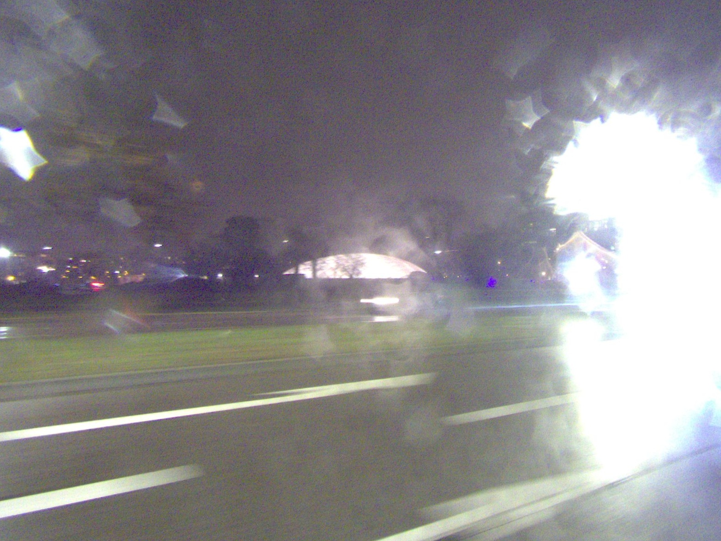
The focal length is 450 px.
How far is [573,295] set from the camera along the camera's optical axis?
39535 millimetres

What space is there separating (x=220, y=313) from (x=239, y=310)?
0.90 meters

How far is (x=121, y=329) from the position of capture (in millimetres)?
9458

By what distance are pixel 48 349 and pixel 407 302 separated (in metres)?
16.8

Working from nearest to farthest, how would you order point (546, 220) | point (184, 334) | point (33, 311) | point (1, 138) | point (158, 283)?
point (184, 334)
point (1, 138)
point (33, 311)
point (546, 220)
point (158, 283)

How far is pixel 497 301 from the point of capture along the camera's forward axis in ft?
96.7

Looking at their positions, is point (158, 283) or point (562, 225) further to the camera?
point (158, 283)

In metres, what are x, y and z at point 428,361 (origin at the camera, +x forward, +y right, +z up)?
(8.01, 1.22, -1.56)

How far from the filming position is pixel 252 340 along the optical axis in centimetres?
843

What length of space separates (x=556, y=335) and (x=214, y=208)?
15.6m

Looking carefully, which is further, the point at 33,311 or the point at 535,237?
the point at 535,237

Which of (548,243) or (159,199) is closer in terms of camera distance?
(159,199)

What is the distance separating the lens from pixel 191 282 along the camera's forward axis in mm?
65558

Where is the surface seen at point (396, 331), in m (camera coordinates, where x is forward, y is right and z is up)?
(9.93, 0.80, -1.31)

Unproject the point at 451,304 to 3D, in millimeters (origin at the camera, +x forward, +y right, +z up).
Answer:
(23672, 4800, -1730)

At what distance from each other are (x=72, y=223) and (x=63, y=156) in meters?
4.47

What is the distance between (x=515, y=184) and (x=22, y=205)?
1190 inches

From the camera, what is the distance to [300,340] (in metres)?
8.34

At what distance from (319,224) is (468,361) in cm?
1727

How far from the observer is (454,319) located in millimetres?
12616

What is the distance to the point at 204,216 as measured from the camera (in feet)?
66.4

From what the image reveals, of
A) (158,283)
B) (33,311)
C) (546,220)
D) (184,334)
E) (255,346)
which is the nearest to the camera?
(255,346)

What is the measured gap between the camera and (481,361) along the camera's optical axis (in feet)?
26.4
